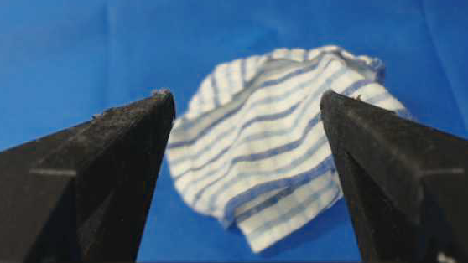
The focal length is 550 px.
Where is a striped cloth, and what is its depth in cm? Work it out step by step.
Location: (249, 157)
Edges: (211, 214), (344, 49)
Apparent size = √((344 - 211)² + (214 - 49)²) = 212 px
Physical size ≈ 14.6 cm
Distance = focal length · physical size / apparent size = 550 · 14.6 / 212 = 37.9 cm
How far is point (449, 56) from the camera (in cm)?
45.9
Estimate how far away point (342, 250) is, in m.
0.362
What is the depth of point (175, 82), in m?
0.449
